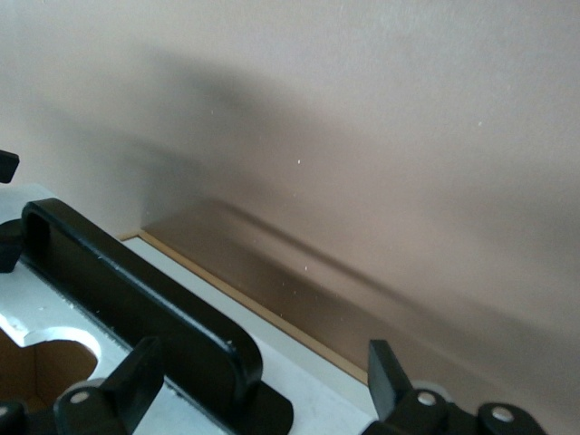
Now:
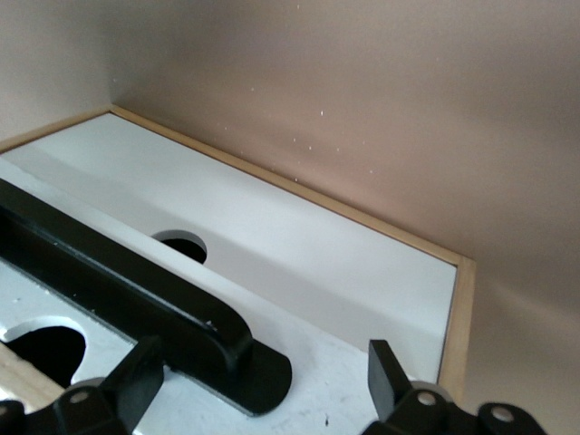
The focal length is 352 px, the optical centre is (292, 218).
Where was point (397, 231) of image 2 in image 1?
[361, 372]
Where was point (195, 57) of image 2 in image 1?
[214, 210]
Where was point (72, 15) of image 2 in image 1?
[127, 165]
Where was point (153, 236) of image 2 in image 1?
hidden
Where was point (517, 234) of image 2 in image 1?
[459, 389]
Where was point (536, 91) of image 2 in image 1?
[460, 280]
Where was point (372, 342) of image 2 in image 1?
on the gripper
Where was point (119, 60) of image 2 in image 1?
[155, 200]
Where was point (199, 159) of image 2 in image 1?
[204, 287]
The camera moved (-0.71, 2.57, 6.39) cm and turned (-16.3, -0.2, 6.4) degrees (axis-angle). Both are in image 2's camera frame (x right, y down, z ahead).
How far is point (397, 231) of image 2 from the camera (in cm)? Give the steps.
Match in image 1: (361, 372)
Lens distortion: small
With the camera's turn undone = (361, 372) rotated by (16.3, 0.2, -6.4) degrees = (367, 256)
Shift in x = 367 − 397 = -30 px
Pixels from centre = 367 − 292 = 75 px
Depth = (focal length × move right − pixels from centre × move ahead) ÷ shift = (352 × (-0.71) − 75 × 6.39) ÷ (-30) = (-249.92 − 479.25) ÷ (-30) = -729.17 ÷ (-30) = 24.3 cm
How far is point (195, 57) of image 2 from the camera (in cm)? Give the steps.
Match in image 1: (214, 210)
Lens distortion: small
With the camera's turn undone = (214, 210) rotated by (16.3, 0.2, -6.4) degrees = (206, 116)
Shift in y = 116 − 57 = 59 px
Pixels from centre = 116 − 218 = -102 px
Depth = (focal length × move down − pixels from centre × move ahead) ÷ shift = (352 × 2.57 − (-102) × 6.39) ÷ 59 = (904.64 − (-651.78)) ÷ 59 = 1556.42 ÷ 59 = 26.4 cm
